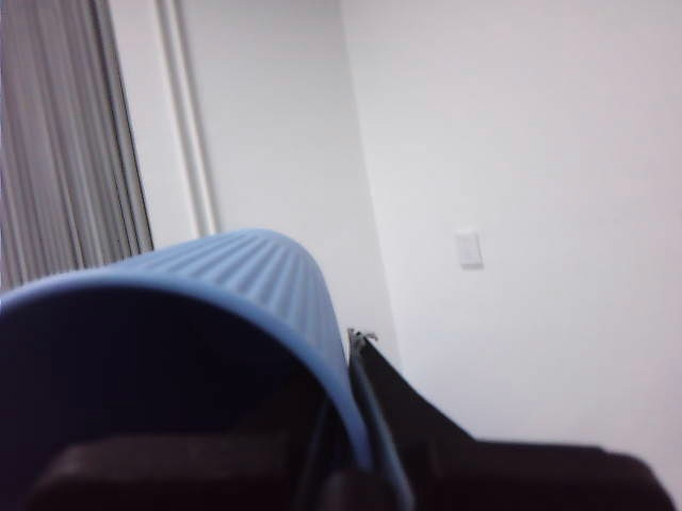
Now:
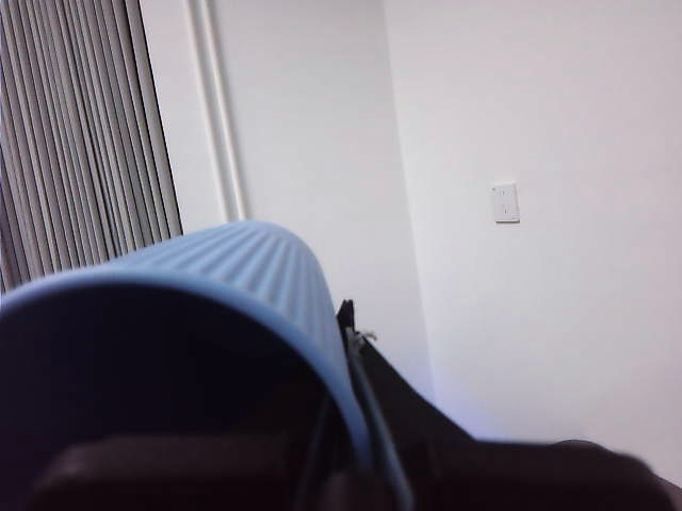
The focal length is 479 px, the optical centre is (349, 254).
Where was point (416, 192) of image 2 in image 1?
[387, 239]
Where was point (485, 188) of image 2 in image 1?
[450, 235]
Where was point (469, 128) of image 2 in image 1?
[432, 180]
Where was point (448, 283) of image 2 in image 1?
[422, 325]
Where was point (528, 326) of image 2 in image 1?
[498, 364]
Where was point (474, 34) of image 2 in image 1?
[432, 98]
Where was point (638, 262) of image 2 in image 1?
[590, 301]
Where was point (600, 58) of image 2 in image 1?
[542, 119]
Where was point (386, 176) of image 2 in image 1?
[359, 225]
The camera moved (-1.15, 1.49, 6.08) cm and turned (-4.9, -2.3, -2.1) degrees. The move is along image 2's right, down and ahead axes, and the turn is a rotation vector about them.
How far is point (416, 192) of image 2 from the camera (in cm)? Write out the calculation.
Match in image 1: (387, 239)
Lens distortion: small
With the camera's turn undone = (387, 239) rotated by (4.9, 2.3, 2.1) degrees = (408, 199)
Shift in x = 408 - 416 = -8 px, too small to triangulate
Depth ≈ 132.7 cm
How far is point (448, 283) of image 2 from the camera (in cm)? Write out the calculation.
Match in image 1: (422, 325)
Lens distortion: small
With the camera's turn undone = (422, 325) rotated by (4.9, 2.3, 2.1) degrees = (439, 287)
Shift in x = 439 - 448 = -9 px, too small to triangulate
Depth ≈ 130.9 cm
